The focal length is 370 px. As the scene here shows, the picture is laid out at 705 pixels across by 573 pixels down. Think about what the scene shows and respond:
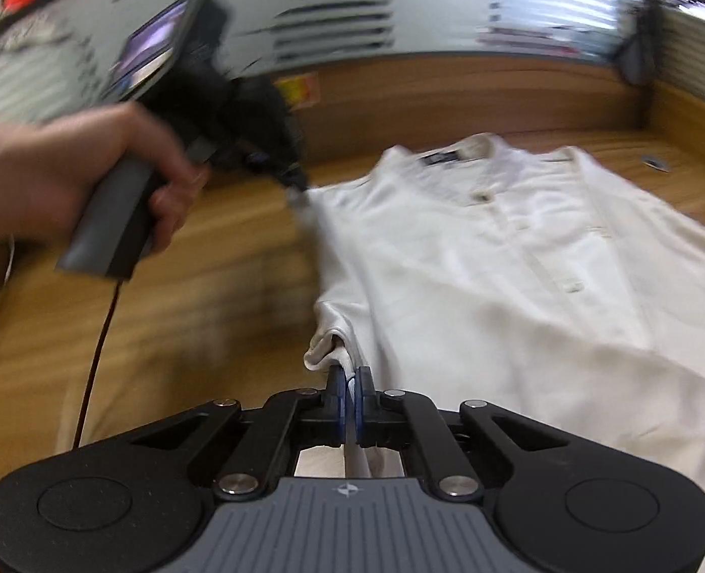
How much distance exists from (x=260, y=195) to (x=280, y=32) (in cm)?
20.5

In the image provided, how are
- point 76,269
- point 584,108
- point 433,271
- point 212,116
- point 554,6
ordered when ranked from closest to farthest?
1. point 76,269
2. point 212,116
3. point 433,271
4. point 554,6
5. point 584,108

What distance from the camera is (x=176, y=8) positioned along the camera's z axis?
0.579ft

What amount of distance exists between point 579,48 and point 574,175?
0.870 ft

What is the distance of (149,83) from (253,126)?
0.073 meters

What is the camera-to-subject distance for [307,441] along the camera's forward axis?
0.091 metres

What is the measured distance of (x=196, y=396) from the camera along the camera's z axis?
0.760ft

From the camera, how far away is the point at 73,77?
1.087 feet

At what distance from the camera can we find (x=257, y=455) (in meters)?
0.066

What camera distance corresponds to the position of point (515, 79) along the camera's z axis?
45.1 centimetres

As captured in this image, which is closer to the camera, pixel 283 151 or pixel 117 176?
pixel 117 176

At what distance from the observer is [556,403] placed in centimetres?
19.6

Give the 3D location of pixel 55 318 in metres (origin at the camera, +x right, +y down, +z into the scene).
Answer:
(-0.311, 0.033, 0.303)

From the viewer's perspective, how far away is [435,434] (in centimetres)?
7.4

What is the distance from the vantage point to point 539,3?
0.382 metres

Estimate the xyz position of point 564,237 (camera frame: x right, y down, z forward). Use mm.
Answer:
(201, -46, 315)

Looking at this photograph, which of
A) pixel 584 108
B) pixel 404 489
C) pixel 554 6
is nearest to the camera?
pixel 404 489

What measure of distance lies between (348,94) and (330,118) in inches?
1.53

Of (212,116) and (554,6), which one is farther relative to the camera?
(554,6)

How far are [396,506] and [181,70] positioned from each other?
209 mm

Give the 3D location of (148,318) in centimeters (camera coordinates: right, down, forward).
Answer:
(-17.8, 2.7, 29.4)

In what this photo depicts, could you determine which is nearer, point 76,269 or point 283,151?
point 76,269

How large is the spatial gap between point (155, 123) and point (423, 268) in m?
0.218
